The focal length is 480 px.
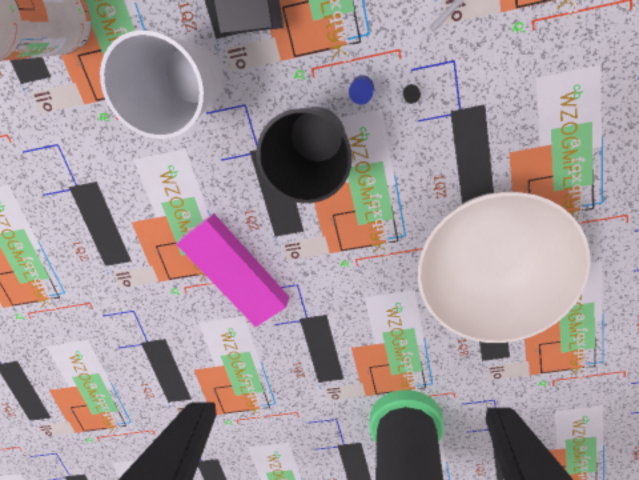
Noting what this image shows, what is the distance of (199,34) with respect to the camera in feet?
1.45

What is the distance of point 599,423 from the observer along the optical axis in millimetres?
565

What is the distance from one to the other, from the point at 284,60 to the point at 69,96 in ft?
0.69

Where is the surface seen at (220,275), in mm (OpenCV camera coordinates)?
(-103, 37, 516)

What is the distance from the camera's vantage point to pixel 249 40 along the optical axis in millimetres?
439

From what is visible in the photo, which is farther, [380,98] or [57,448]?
[57,448]

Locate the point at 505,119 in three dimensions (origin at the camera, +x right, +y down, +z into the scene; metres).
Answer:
(0.173, -0.112, 0.437)

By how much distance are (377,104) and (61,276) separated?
0.40 metres

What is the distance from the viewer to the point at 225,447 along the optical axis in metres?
0.65

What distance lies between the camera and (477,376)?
0.56 metres

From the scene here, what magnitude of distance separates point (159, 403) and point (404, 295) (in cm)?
34.6

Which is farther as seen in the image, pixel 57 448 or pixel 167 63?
pixel 57 448

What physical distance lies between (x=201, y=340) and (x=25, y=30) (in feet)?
1.16

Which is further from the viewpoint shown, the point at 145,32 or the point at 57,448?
the point at 57,448

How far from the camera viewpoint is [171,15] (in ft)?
1.44

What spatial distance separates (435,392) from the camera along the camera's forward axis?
57.4 cm

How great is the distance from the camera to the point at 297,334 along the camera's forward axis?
56.3 cm

